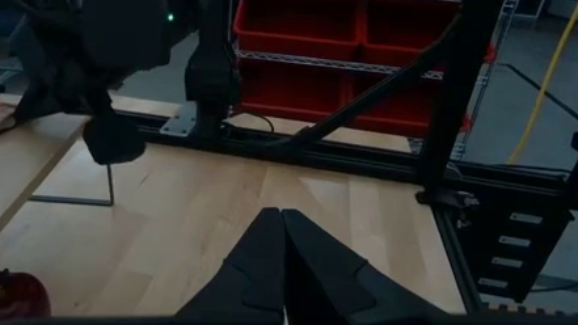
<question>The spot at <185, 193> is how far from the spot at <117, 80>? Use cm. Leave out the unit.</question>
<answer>31.2</answer>
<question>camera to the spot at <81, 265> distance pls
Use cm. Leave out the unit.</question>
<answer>45.9</answer>
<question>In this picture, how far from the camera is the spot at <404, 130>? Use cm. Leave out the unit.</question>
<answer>165.3</answer>
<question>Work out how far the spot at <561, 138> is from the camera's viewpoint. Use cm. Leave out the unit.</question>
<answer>280.4</answer>
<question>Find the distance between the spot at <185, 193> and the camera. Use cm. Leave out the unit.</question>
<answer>61.2</answer>
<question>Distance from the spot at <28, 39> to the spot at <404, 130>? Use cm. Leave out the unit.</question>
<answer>148.8</answer>
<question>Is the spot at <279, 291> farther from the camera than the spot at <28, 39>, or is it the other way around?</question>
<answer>spot at <28, 39></answer>
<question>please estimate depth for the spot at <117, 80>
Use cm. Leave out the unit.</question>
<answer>32.0</answer>
